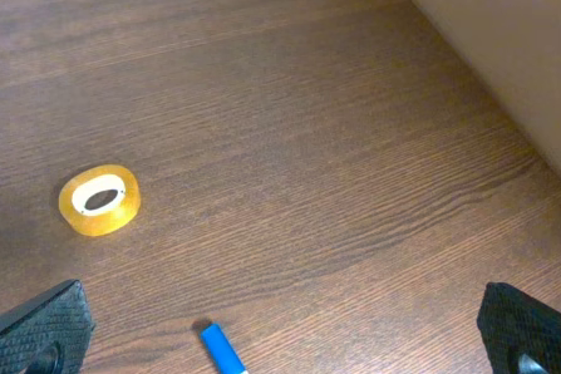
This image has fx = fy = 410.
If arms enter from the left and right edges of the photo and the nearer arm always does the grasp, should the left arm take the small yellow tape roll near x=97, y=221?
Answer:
Yes
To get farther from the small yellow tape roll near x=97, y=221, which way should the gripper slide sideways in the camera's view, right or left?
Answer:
Right
